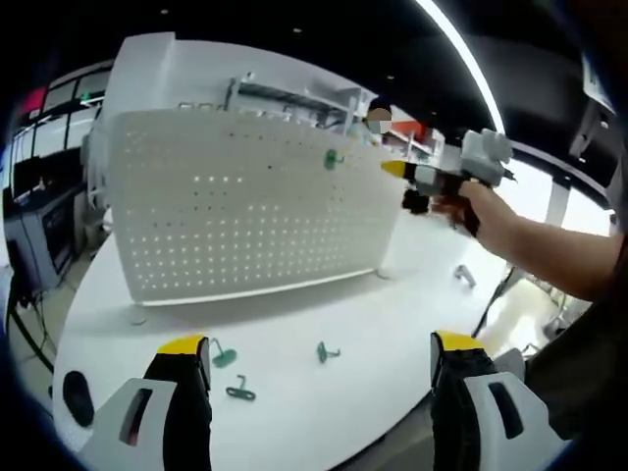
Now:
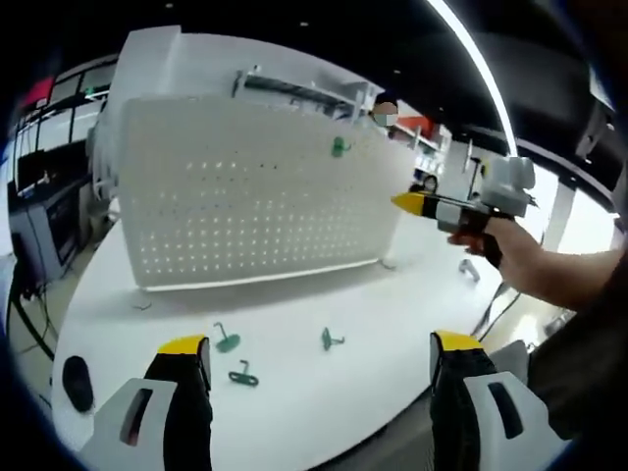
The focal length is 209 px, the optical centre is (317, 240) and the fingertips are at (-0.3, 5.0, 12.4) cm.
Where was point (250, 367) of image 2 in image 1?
[247, 382]
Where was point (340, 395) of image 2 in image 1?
[337, 407]
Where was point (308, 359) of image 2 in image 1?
[304, 372]
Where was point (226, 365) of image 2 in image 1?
[223, 380]
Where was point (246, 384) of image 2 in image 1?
[244, 398]
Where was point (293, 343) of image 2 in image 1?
[290, 357]
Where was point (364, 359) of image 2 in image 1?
[360, 370]
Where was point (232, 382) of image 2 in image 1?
[229, 396]
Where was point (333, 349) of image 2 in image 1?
[329, 362]
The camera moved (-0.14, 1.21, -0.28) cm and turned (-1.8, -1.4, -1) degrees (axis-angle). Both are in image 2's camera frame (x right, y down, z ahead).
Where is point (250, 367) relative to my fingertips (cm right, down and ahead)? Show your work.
Same point in image 1: (247, 382)
Lens distortion: too large to triangulate
Depth by eye: about 26.3 cm
Right of the camera: about -10.2 cm
Down from the camera: about 19.3 cm
From the fingertips = (right, down, depth) - fingertips = (-10.2, 19.3, 26.3) - (-0.3, 5.0, 12.4) = (-9.9, 14.3, 13.9) cm
Between the fingers? no
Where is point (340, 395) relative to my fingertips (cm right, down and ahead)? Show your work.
Same point in image 1: (337, 407)
Lens distortion: too large to triangulate
Depth by eye: about 24.5 cm
Right of the camera: about 3.5 cm
Down from the camera: about 23.1 cm
From the fingertips = (right, down, depth) - fingertips = (3.5, 23.1, 24.5) - (-0.3, 5.0, 12.4) = (3.8, 18.1, 12.1) cm
Between the fingers? no
